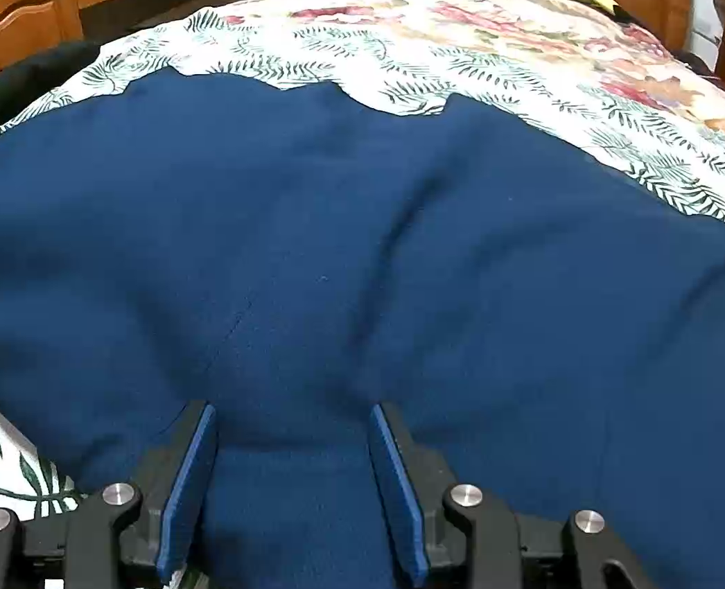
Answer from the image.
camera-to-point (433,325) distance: 0.144 m
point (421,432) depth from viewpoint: 0.120 m
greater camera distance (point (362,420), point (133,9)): point (133,9)
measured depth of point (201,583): 0.098 m
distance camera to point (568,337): 0.150 m
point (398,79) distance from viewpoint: 0.414 m
